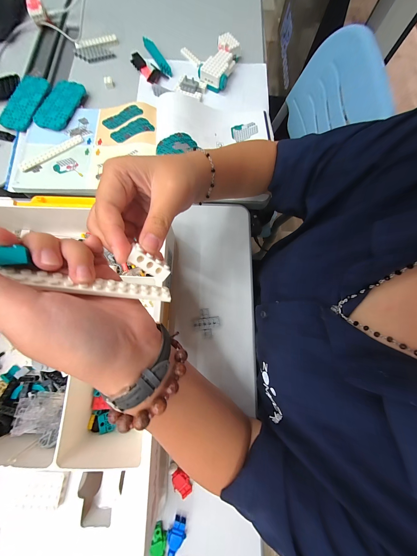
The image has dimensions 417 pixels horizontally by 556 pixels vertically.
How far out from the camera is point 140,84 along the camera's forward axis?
0.408 m

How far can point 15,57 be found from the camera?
1.438 ft

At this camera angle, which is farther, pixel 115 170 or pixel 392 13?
pixel 392 13

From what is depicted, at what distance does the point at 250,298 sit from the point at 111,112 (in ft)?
1.558

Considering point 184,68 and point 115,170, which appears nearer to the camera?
point 115,170

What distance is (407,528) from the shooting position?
3.89 inches

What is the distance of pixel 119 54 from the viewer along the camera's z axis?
0.430 m

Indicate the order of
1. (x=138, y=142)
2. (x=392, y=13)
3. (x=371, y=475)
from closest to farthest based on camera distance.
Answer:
1. (x=371, y=475)
2. (x=138, y=142)
3. (x=392, y=13)

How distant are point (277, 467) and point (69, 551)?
0.249 metres

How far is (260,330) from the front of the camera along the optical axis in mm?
241

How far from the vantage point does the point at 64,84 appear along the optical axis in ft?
1.297

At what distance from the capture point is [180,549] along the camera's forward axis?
9.31 inches

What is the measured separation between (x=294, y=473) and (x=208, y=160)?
0.299 m

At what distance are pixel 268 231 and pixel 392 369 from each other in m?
0.617

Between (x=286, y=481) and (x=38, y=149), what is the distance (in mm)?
611

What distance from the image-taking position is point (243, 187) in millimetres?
272

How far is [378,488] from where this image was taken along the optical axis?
112mm

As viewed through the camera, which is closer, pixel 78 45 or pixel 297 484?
pixel 297 484

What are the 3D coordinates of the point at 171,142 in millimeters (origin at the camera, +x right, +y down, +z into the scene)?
(-69, -250, 335)

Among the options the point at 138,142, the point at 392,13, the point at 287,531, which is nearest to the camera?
the point at 287,531

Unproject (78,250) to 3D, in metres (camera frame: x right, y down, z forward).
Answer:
(-0.089, -0.019, 0.125)

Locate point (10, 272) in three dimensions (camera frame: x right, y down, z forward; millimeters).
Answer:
(-120, -3, 110)

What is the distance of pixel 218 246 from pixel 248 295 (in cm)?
10.4
